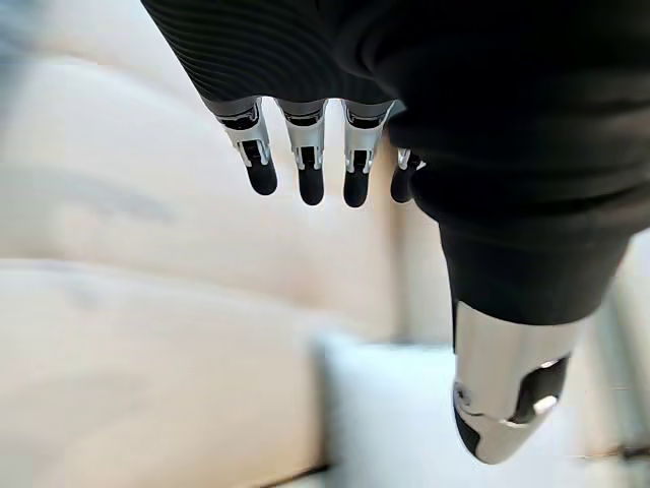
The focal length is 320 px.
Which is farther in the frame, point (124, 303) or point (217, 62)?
point (124, 303)

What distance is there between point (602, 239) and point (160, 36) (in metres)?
0.39

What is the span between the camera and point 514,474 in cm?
37.4

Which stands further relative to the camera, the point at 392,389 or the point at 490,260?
the point at 392,389

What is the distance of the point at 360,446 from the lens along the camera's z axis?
1.162 feet

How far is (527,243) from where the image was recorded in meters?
0.05

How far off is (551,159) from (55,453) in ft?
0.97

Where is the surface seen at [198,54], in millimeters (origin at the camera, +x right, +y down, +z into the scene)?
(-32, -50, 77)

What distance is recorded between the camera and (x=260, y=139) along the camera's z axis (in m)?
0.15

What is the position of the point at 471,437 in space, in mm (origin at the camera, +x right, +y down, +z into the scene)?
(38, 47, 85)

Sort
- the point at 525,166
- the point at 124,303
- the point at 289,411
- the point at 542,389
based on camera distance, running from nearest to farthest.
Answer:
the point at 525,166 < the point at 542,389 < the point at 124,303 < the point at 289,411

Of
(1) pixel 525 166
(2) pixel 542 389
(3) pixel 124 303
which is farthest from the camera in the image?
(3) pixel 124 303

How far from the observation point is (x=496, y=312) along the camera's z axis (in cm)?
6.1

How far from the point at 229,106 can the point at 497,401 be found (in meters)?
0.11

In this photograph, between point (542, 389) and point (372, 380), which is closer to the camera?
point (542, 389)

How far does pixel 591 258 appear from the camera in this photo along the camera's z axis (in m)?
0.05

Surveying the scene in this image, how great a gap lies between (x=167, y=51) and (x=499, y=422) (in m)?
0.38

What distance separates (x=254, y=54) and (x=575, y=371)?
2.186ft

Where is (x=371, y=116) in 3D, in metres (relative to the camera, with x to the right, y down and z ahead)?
(0.016, -0.058, 0.127)

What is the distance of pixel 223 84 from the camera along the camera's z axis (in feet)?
0.29

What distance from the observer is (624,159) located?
0.150 ft

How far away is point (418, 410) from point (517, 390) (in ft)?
1.10

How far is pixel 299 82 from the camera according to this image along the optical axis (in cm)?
8.5
